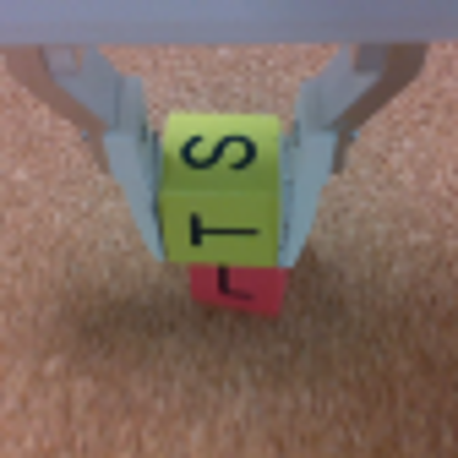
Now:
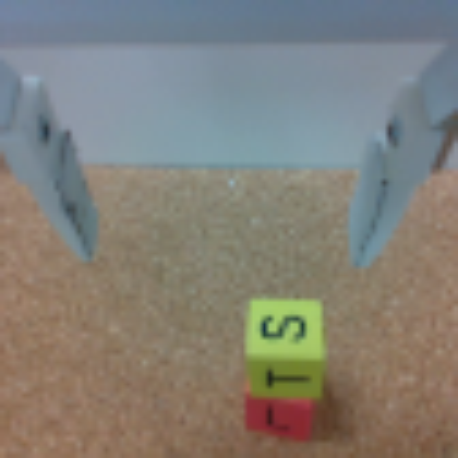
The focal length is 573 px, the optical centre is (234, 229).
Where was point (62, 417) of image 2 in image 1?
out of view
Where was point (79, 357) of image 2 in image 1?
out of view
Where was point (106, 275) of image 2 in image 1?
[15, 112]
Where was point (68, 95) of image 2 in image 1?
out of view
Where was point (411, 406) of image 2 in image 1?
[426, 271]
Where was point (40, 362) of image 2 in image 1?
out of view
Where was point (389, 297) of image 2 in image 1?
[399, 138]
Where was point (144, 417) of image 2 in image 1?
[51, 285]
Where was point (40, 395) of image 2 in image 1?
out of view
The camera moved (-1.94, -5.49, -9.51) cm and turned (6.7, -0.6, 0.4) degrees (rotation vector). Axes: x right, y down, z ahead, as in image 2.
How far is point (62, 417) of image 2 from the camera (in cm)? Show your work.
Same point in image 1: out of view, so can't triangulate
Depth by eye ≈ 31.9 cm
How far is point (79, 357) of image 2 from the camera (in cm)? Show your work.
Same point in image 1: out of view, so can't triangulate
Depth by eye ≈ 34.6 cm
